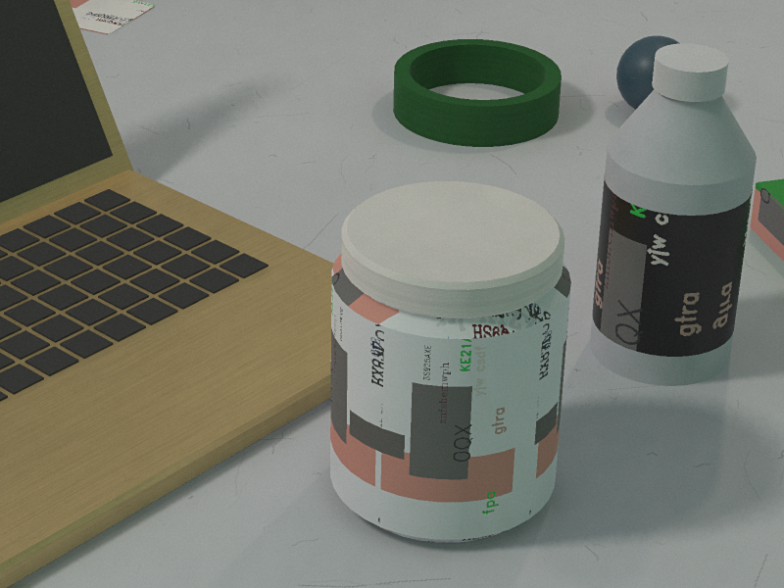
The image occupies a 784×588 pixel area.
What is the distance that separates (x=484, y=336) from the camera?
67.0 centimetres

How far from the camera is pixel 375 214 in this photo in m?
0.706

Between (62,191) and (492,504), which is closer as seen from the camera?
(492,504)

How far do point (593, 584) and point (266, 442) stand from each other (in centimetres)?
15.4

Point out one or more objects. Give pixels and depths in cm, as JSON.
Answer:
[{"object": "bottle", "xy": [673, 226], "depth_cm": 78.2}]

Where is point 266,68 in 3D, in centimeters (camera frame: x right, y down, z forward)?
(-7.3, -13.2, 110.7)

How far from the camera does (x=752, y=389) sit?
0.819 metres

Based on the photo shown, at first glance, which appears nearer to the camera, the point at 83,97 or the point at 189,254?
the point at 189,254

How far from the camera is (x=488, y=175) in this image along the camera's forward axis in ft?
3.254

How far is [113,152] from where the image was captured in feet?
3.139

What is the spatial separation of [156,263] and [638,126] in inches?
9.33

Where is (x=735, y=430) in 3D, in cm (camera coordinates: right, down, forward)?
(14.3, 5.7, 79.2)

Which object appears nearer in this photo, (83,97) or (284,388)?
(284,388)

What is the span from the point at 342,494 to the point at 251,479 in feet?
0.142

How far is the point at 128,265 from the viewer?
87.5 centimetres

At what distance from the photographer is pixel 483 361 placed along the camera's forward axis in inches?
26.58

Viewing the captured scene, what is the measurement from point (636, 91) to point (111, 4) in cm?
34.8

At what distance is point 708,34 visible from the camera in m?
1.166
